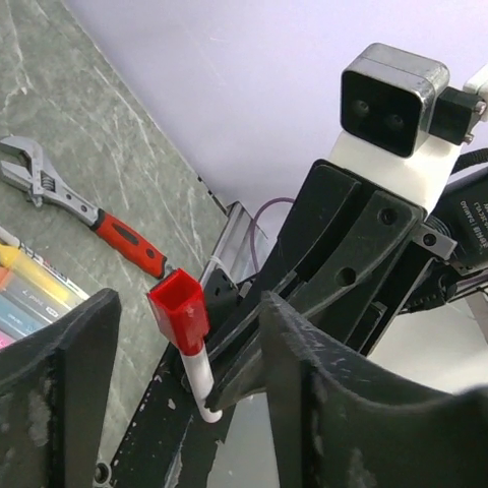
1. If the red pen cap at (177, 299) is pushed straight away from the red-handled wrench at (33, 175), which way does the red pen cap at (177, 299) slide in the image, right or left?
Right
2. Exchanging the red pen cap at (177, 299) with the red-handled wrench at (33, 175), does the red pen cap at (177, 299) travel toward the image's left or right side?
Left
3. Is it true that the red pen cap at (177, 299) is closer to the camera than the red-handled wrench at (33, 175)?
Yes
